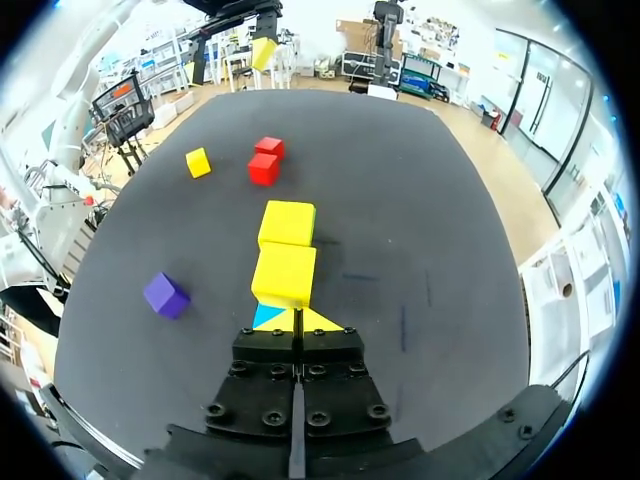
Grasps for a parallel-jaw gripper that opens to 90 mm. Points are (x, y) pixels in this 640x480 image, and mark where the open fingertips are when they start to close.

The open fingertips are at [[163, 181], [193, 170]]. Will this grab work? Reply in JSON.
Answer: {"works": false, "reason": "finger_hits_object"}

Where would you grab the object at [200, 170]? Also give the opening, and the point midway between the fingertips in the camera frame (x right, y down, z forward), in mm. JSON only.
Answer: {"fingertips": [[185, 173], [215, 160]], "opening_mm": 52, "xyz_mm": [-165, -103, 287]}

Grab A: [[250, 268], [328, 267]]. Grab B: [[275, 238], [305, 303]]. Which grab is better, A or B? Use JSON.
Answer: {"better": "A", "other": "too_narrow"}

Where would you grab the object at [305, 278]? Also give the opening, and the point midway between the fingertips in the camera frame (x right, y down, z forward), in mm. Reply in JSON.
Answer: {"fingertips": [[249, 265], [329, 267]], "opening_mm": 55, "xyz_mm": [-12, 22, 141]}

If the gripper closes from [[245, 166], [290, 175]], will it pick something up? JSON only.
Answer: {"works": true}

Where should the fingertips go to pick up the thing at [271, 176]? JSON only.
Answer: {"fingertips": [[246, 173], [284, 174]]}

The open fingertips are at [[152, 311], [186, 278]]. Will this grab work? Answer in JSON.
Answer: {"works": true}

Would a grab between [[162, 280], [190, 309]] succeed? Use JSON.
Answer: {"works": true}

